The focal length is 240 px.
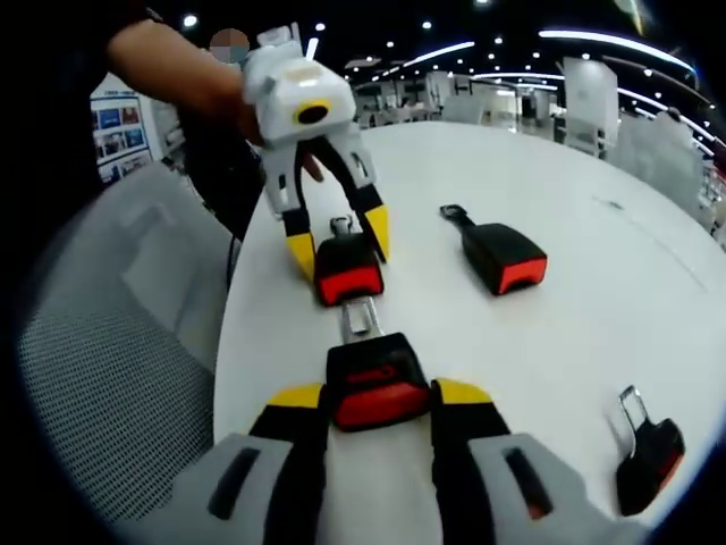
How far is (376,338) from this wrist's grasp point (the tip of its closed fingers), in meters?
0.03

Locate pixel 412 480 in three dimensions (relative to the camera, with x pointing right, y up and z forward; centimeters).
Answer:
(2.0, -9.8, 8.4)

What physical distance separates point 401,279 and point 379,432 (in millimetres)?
122

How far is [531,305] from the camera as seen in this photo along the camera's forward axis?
0.15 meters

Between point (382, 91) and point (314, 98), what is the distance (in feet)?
20.48

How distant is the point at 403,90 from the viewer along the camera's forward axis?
4470mm

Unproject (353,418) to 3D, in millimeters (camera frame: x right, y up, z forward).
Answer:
(-9, -67, 101)

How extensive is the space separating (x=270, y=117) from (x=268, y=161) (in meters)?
0.05

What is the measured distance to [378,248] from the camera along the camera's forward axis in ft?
0.70

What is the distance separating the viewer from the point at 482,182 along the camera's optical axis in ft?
1.15

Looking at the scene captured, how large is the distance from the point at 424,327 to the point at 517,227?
176mm

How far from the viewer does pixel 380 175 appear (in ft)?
1.45

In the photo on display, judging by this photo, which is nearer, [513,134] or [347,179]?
[347,179]

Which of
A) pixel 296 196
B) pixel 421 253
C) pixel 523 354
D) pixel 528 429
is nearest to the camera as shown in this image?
pixel 528 429

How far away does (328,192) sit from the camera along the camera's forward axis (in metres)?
0.41

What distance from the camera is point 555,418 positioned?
0.09 m

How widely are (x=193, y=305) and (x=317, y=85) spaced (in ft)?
0.76

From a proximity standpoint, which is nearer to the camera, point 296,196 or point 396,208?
point 296,196

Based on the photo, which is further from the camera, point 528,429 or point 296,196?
point 296,196

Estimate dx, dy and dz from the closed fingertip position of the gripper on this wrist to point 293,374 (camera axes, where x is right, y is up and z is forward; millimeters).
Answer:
(-56, -1, 18)

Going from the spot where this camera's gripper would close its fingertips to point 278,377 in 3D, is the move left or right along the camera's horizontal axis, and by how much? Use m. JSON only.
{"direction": "left", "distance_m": 0.066}

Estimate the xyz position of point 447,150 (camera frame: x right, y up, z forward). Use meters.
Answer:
(0.206, 0.348, 0.562)

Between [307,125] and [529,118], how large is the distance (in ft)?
21.02

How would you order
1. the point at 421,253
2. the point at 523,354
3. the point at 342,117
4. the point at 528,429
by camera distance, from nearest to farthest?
the point at 528,429, the point at 523,354, the point at 342,117, the point at 421,253

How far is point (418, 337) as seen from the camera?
15.2cm

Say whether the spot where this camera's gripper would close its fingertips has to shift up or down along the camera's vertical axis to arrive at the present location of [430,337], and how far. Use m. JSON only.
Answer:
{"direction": "up", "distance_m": 0.023}

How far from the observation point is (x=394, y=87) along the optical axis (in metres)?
4.46
